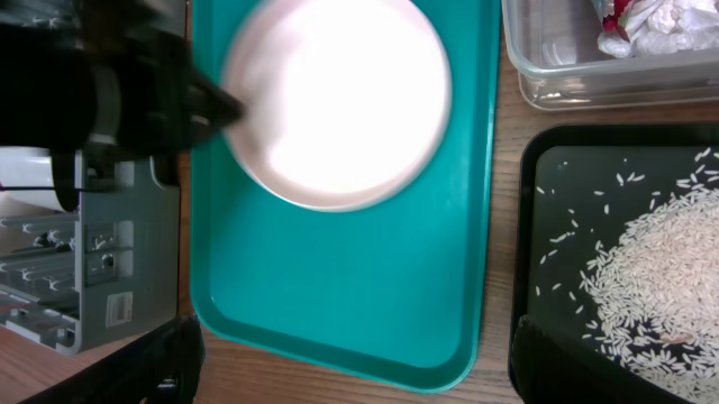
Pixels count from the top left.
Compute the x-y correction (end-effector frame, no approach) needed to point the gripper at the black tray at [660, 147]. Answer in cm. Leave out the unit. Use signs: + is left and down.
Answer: [-19.6, -0.5]
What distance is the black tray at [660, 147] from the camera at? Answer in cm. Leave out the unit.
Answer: 23.4
